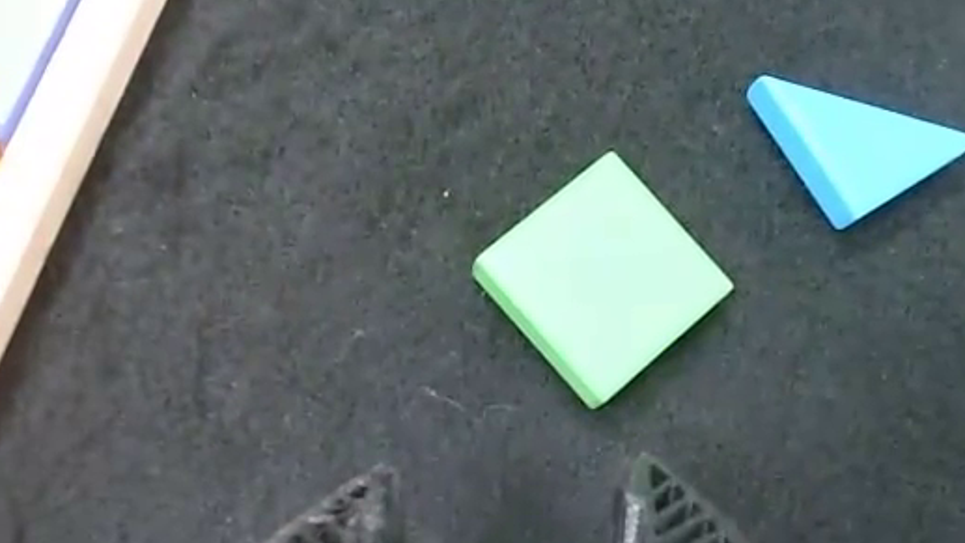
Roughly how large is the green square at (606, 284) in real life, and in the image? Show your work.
Actual size ≈ 3.5 cm
Edge pixels: (538, 207), (664, 349)
Apparent size = √((664 − 538)² + (349 − 207)²) = 190 px
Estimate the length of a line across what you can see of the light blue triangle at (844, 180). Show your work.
Actual size ≈ 2.5 cm
Edge pixels: (831, 225), (866, 105)
Apparent size = √((866 − 831)² + (225 − 105)²) = 125 px
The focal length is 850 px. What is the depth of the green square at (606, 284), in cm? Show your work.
Depth = focal length × actual size ÷ apparent size = 850 × 3.5 ÷ 190 = 15.7 cm
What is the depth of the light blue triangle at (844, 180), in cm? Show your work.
Depth = focal length × actual size ÷ apparent size = 850 × 2.5 ÷ 125 = 17.0 cm
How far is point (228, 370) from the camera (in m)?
0.155
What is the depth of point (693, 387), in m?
0.164
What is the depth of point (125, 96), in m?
0.161
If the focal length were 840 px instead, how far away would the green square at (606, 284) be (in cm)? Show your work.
Depth = focal length × actual size ÷ apparent size = 840 × 3.5 ÷ 190 = 15.5 cm
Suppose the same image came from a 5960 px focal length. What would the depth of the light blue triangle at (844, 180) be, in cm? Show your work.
Depth = focal length × actual size ÷ apparent size = 5960 × 2.5 ÷ 125 = 119.2 cm
